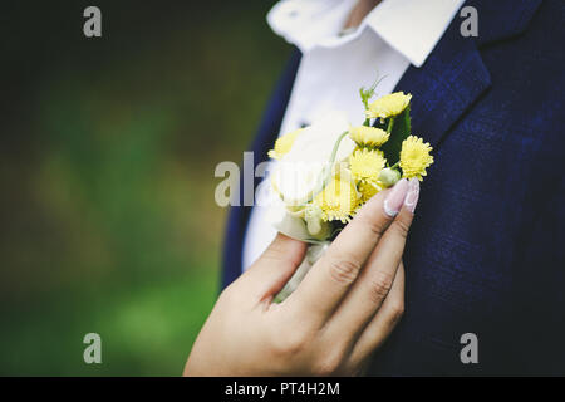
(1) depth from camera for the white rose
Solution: 271 millimeters
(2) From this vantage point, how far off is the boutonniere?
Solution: 269 millimeters
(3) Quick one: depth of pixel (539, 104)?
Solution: 272 millimeters
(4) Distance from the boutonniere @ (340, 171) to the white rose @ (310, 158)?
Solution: 12 millimeters
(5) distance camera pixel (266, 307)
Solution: 289 millimeters
